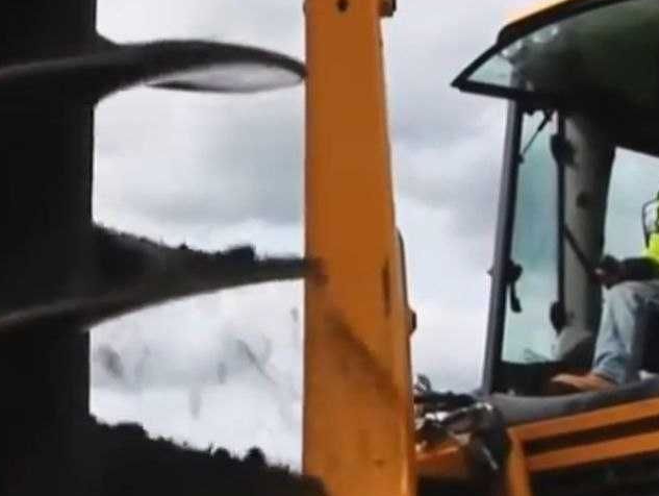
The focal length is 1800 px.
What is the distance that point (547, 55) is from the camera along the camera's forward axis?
557 centimetres

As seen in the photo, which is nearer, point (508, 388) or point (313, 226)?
point (313, 226)

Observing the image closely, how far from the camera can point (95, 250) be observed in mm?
2141

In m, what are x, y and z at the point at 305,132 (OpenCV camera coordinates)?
(-0.05, -0.25, 3.90)

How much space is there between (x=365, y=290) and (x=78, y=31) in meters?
1.69

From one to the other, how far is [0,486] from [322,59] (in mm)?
2075

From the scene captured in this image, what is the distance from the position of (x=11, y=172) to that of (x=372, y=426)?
176 centimetres

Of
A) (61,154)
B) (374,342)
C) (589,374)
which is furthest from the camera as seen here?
(589,374)

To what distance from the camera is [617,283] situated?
515 cm

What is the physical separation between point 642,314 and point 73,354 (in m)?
3.15

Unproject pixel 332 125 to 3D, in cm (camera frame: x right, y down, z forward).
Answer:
(1, -26, 389)

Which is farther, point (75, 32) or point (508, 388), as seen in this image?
point (508, 388)

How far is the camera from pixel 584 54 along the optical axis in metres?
5.51

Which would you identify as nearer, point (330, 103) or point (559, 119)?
point (330, 103)

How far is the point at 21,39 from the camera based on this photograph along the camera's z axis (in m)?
2.12

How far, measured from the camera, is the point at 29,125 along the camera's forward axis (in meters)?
2.05

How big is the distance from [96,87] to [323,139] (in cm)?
193

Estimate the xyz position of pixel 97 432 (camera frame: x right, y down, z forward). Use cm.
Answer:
(-27, 21, 209)

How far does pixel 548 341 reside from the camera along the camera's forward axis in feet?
18.9

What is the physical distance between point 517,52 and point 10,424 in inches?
149

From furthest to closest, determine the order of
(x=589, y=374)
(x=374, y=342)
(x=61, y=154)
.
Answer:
(x=589, y=374)
(x=374, y=342)
(x=61, y=154)

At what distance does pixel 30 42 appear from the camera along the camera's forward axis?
212 cm

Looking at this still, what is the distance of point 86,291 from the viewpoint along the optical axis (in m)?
2.08
